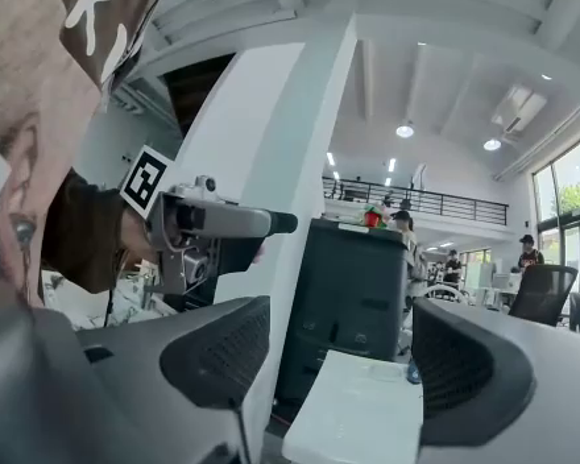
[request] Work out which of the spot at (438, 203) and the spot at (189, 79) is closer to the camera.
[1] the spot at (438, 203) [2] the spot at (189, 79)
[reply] 2
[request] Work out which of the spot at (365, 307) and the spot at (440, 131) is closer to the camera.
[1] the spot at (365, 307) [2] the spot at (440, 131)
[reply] 1
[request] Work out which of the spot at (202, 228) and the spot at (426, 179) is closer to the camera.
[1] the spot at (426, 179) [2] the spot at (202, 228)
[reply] 2
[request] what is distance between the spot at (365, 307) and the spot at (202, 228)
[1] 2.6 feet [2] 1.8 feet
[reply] 1
